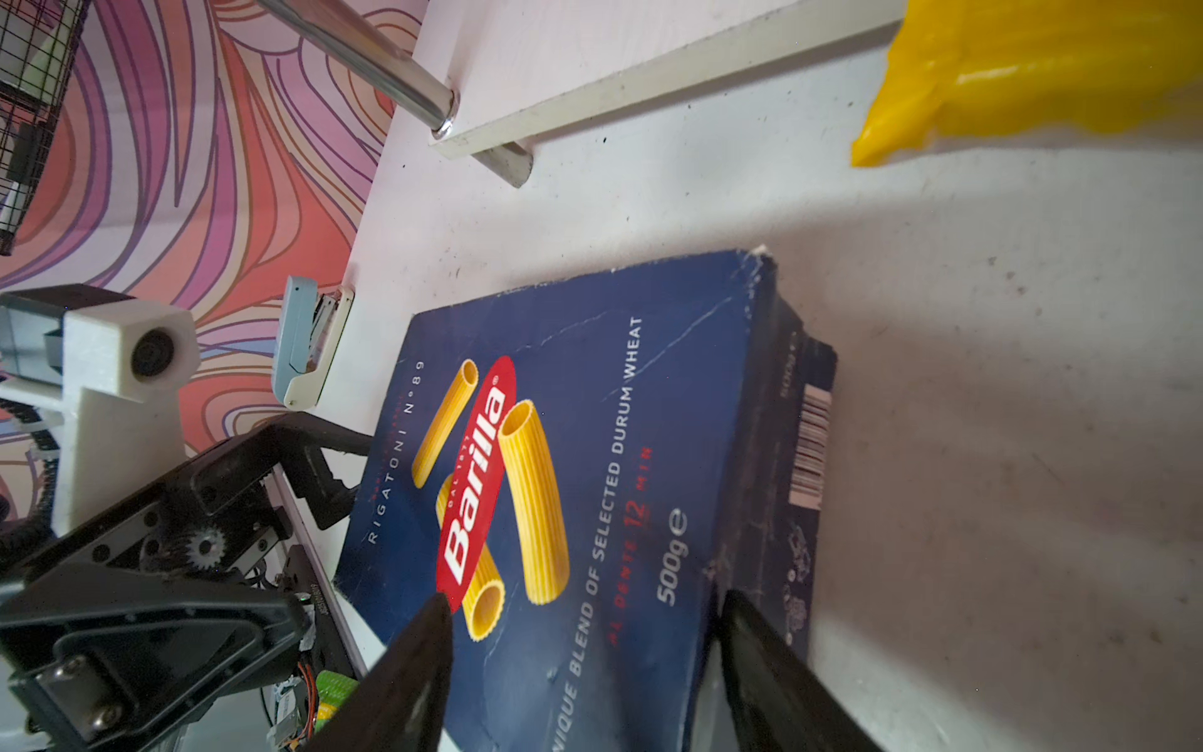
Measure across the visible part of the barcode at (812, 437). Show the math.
Real size ≈ 3.3 cm
Opposite edges: (804, 506), (819, 388)
Apparent size = √((819 - 804)² + (506 - 388)²) = 119 px
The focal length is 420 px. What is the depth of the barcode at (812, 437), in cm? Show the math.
Distance = focal length · real size / apparent size = 420 · 3.3 / 119 = 11.6 cm
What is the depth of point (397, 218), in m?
0.47
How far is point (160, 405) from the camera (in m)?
0.18
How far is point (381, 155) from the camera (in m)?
0.56
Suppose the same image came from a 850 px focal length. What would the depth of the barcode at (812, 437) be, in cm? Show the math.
Distance = focal length · real size / apparent size = 850 · 3.3 / 119 = 23.6 cm
